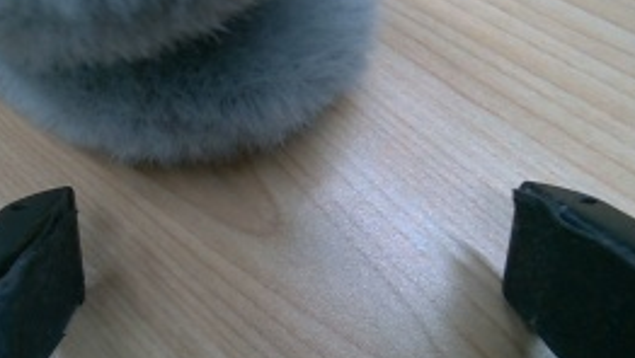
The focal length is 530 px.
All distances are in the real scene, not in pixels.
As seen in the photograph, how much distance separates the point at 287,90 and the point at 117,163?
0.130 ft

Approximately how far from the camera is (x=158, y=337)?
9.3 cm

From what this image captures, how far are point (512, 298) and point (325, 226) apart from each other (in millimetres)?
36

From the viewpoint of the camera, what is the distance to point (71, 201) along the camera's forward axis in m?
0.076

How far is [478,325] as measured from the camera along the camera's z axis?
4.02 inches

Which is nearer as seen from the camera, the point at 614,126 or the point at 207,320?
the point at 207,320

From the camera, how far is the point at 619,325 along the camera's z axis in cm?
7.1

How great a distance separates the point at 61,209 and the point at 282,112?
5.1 cm

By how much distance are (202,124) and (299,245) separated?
0.103 ft

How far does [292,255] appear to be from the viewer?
0.341 feet

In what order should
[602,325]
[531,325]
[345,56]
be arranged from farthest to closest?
[345,56] → [531,325] → [602,325]

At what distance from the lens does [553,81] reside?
0.438 ft

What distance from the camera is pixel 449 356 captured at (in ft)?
0.323

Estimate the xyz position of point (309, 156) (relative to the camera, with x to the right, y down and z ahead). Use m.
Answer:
(-0.002, -0.005, 0.115)

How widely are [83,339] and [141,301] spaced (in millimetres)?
12

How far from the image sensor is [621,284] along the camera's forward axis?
0.070 metres

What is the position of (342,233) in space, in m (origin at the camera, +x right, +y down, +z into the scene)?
(0.005, 0.011, 0.108)

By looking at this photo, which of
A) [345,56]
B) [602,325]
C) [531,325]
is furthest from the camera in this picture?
[345,56]

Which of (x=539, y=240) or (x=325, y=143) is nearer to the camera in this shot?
(x=539, y=240)

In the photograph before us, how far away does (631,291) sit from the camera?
6.9 centimetres

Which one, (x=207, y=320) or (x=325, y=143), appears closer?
(x=207, y=320)

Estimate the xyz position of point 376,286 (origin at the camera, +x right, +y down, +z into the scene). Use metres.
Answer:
(0.011, 0.021, 0.103)
